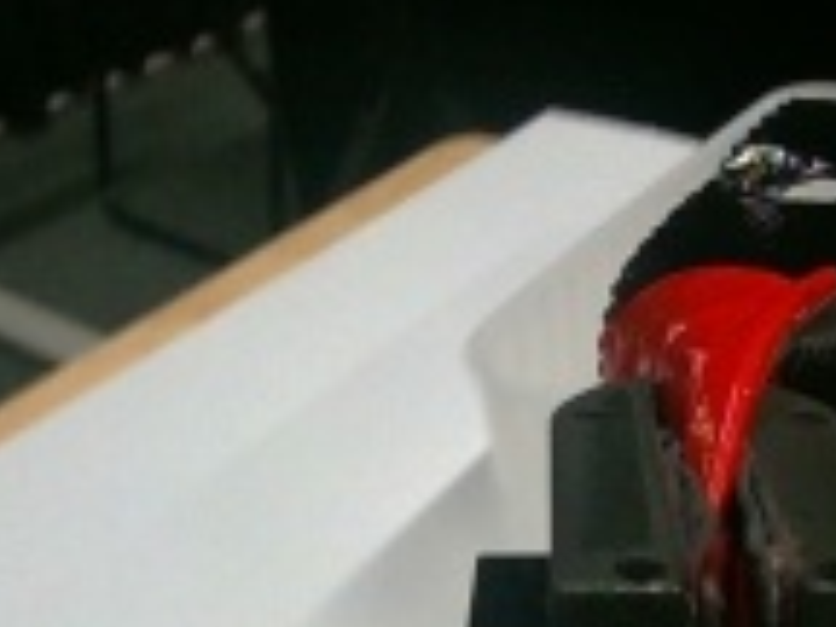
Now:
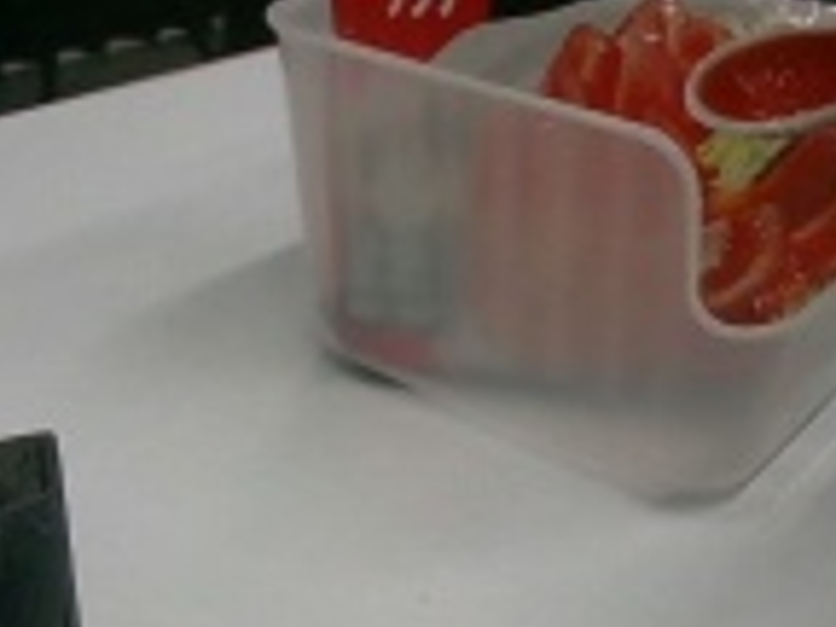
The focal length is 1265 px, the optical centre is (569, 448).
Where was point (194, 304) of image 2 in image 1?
[399, 552]
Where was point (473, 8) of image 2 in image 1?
hidden
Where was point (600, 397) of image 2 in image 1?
out of view
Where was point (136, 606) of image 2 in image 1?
out of view
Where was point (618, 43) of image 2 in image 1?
hidden
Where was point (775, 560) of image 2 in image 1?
out of view
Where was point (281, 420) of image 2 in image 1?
out of view
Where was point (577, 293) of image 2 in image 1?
hidden
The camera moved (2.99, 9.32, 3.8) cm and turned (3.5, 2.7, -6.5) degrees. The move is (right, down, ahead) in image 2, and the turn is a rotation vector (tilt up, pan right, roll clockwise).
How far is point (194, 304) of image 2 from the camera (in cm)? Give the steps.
In image 1: (399, 552)
Lens distortion: small
With the camera's turn undone = (399, 552) rotated by (-3.5, -2.7, 6.5) degrees = (321, 608)
Parallax in y = 608 - 304 = 304 px
Pixels from centre = 608 - 448 = 160 px
Depth = (focal length * move down - pixels from centre * move ahead) / parallax = (1265 * 9.32 - 160 * 3.8) / 304 = (11789.8 - 608) / 304 = 11181.8 / 304 = 36.8 cm
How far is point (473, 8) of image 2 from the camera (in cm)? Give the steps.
In image 1: hidden, so can't triangulate
Estimated depth: about 30.3 cm
